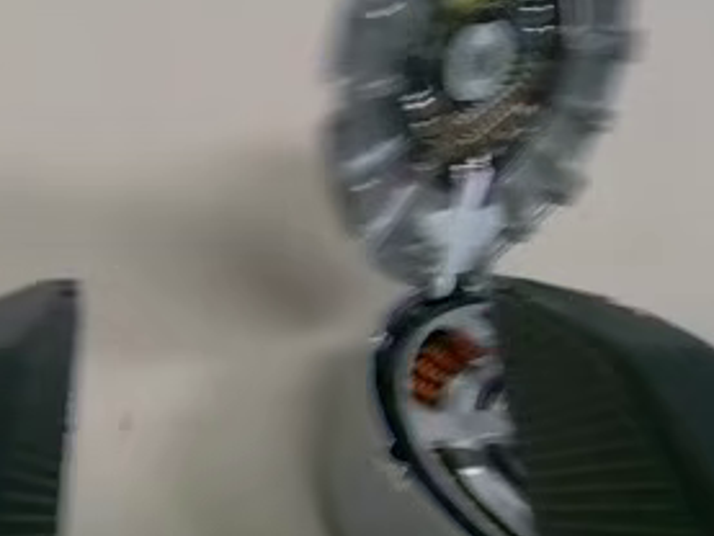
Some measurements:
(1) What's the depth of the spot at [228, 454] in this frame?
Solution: About 8.1 inches.
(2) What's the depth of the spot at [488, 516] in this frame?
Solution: About 6.8 inches.
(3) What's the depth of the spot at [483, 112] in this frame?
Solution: About 8.9 inches.
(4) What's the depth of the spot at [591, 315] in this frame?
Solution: About 3.7 inches.
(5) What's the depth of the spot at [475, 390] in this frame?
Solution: About 8.0 inches.
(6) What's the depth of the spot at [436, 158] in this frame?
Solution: About 8.7 inches.
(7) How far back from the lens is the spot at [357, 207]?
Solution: The spot at [357, 207] sits about 8.1 inches away.
